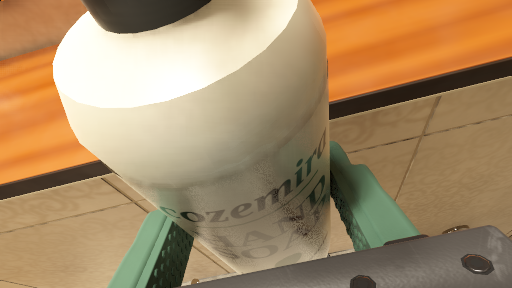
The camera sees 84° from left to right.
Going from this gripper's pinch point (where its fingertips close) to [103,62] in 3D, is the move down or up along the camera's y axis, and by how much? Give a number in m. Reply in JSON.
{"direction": "up", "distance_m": 0.031}

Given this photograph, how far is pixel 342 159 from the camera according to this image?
123mm

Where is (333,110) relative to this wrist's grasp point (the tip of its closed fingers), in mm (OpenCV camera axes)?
(61, -43, 75)

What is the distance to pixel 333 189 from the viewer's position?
119 millimetres

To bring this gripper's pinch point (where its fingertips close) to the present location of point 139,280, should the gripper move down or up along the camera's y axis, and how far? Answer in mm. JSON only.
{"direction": "down", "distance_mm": 26}

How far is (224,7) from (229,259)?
0.092m

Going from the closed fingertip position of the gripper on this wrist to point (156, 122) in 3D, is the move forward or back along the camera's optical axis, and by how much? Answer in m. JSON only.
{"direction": "back", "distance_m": 0.104}

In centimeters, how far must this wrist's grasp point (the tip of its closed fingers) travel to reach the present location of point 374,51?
16.5

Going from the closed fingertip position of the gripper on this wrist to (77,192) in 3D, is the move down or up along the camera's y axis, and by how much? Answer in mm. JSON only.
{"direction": "down", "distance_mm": 30}

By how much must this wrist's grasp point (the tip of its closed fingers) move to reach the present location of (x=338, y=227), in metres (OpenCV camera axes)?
(0.130, 0.116, 0.299)

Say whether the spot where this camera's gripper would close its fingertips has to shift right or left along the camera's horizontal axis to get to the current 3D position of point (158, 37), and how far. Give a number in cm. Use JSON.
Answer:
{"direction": "left", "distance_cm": 1.8}

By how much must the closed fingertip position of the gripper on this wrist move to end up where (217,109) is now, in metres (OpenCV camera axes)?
(-0.007, -0.022, -0.104)

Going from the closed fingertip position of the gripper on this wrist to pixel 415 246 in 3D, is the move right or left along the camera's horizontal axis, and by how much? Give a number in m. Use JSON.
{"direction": "right", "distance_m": 0.032}

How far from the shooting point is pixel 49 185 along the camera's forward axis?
0.255 metres

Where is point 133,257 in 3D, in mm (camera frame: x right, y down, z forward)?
(-42, 39, 98)

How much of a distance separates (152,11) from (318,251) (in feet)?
0.408

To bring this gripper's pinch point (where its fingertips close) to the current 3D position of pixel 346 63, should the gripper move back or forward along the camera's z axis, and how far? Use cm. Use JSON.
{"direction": "forward", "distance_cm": 8.9}

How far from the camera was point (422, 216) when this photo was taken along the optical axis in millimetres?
463

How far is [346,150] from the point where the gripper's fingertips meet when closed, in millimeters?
154

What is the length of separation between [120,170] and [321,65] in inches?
1.88
